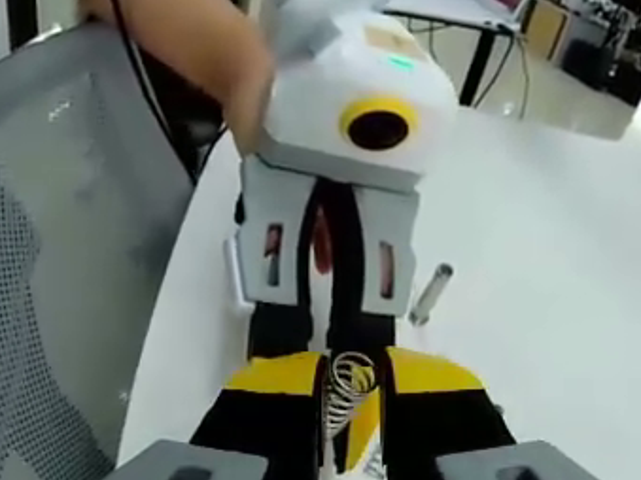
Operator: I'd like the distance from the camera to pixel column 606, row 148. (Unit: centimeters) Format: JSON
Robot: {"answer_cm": 62.6}
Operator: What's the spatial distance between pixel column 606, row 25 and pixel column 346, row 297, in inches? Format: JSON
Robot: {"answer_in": 209.1}
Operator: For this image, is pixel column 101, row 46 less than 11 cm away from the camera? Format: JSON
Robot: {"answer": false}
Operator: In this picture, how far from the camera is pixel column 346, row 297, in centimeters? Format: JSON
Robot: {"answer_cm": 17.2}
